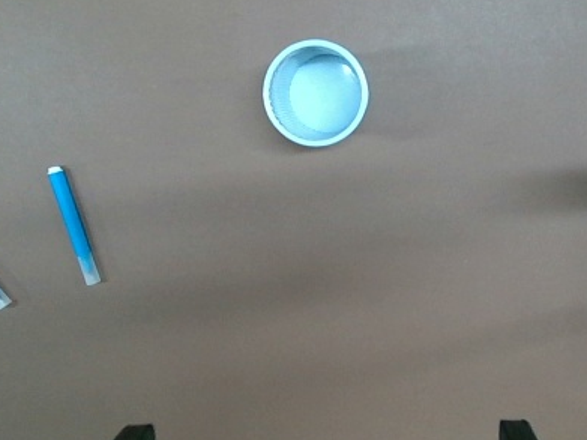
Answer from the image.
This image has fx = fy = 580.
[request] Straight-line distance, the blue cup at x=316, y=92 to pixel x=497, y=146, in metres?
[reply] Estimated: 0.194 metres.
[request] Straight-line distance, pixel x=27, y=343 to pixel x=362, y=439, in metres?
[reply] Estimated: 0.403 metres.
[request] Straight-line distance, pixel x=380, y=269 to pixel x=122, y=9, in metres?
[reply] Estimated: 0.375 metres.
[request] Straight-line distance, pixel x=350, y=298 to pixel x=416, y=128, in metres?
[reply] Estimated: 0.197 metres.
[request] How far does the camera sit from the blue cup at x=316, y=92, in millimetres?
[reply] It's roughly 588 millimetres from the lens.
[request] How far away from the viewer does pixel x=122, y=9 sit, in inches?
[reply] The depth is 23.9 inches.
